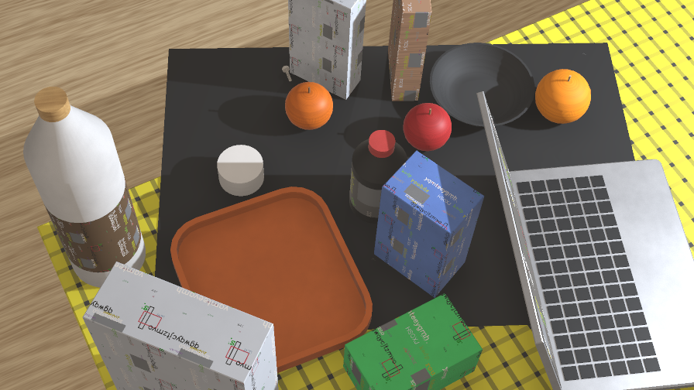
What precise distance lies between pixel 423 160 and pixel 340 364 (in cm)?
25.2

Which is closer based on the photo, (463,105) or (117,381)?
(117,381)

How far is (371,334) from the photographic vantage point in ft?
3.504

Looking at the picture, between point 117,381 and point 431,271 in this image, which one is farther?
point 431,271

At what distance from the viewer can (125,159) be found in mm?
2275

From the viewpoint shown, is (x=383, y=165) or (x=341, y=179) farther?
(x=341, y=179)

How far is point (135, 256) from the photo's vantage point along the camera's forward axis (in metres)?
1.146

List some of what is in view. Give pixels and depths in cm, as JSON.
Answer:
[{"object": "laptop", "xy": [601, 271], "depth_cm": 117.9}, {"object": "box", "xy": [426, 223], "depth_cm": 105.1}, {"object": "tray", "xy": [278, 271], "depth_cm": 117.5}, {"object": "bottle", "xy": [83, 187], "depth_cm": 97.5}]

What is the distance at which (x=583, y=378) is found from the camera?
110.7 cm

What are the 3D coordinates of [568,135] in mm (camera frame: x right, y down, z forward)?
(292, -79, 1295)

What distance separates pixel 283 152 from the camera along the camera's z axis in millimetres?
1267

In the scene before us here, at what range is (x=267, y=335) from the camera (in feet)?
2.980

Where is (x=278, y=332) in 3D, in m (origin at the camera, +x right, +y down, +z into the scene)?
(-0.079, 0.158, 1.134)

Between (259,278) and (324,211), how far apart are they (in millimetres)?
114

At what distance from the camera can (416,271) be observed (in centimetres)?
114.9

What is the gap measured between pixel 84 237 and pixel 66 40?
1.519m

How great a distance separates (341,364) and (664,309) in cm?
38.5

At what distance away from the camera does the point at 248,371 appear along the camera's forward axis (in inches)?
35.00
